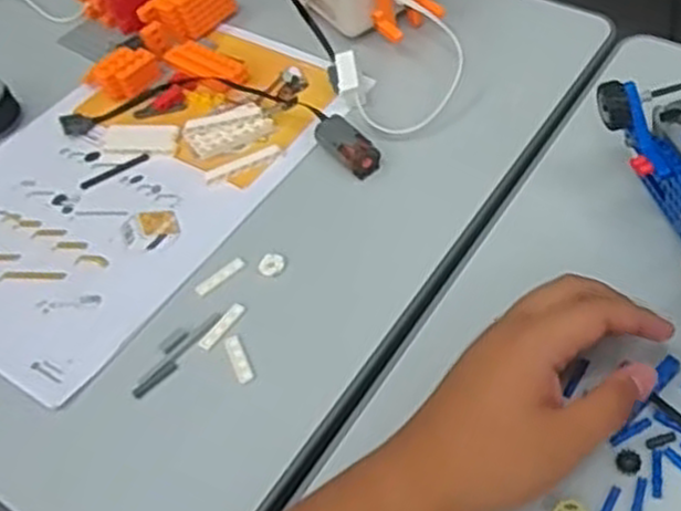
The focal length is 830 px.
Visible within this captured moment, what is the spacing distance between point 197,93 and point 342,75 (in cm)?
12.0

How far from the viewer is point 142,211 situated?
0.605m

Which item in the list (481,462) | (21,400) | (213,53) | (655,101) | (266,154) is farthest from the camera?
(213,53)

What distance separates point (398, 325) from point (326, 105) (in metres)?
0.202

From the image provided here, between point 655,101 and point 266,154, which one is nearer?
point 655,101

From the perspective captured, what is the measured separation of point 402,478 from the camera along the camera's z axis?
38.4cm

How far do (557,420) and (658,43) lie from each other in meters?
0.355

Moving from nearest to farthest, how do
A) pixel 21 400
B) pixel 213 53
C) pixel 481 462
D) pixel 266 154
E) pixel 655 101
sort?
pixel 481 462
pixel 655 101
pixel 21 400
pixel 266 154
pixel 213 53

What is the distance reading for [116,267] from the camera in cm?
58.3

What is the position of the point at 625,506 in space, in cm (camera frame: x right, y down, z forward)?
(14.1, 12.3, 41.1)

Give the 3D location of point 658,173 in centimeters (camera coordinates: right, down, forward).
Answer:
(18.5, -4.6, 45.9)

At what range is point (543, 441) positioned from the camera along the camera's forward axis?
38.2 cm

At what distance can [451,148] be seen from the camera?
0.575 metres

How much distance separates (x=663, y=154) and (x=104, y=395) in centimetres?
34.9

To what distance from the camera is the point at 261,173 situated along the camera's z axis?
1.970 ft

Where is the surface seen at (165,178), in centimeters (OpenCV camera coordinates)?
(-11.8, -5.7, 61.8)

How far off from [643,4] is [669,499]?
2.473 ft

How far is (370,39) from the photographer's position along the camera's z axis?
2.131 feet

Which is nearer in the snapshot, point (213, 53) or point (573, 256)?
point (573, 256)

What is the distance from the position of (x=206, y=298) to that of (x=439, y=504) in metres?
0.221

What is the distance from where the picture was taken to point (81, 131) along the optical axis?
66.6 cm

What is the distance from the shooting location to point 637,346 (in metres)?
0.451

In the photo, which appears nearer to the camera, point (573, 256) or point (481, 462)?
point (481, 462)
